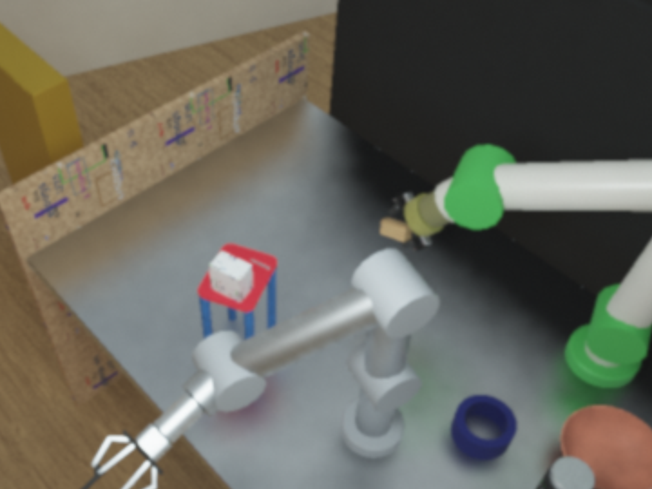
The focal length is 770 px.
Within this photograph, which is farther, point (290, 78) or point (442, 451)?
point (290, 78)

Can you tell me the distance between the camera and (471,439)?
1.39 meters

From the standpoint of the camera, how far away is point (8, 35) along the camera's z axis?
6.737 ft

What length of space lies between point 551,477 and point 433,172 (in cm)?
97.9

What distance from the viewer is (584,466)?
1261mm

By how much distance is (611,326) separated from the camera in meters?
1.43

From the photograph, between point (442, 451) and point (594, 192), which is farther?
point (442, 451)

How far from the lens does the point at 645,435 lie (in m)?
1.43

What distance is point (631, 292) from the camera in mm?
1388

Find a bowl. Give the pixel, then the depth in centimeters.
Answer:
(614, 450), 144.1 centimeters

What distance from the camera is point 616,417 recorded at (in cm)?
144.8

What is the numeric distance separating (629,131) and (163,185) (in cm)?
100.8

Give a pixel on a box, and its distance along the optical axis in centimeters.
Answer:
(230, 276), 130.1 centimeters

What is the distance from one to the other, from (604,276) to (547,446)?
0.52 meters

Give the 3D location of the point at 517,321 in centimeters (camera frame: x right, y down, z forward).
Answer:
(38.7, 15.9, 162.9)

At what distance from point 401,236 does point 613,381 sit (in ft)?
1.57

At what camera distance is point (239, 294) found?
4.347 feet

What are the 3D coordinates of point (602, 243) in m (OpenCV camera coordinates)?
(0.597, 0.001, 1.772)
